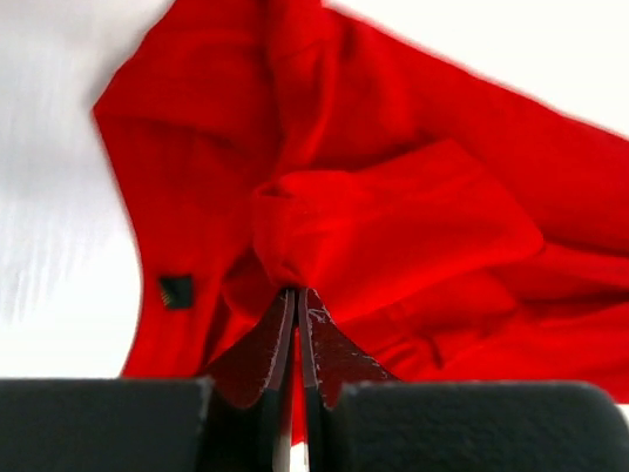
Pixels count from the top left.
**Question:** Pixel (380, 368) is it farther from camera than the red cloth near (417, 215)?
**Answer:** no

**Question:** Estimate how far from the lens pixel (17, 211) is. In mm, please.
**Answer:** ~183 mm

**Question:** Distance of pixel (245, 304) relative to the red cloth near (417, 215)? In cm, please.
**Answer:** ~9.7 cm

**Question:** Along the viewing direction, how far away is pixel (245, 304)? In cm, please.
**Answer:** ~21.7 cm

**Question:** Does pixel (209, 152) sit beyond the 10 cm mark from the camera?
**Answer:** yes

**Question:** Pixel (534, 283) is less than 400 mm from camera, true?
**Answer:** yes

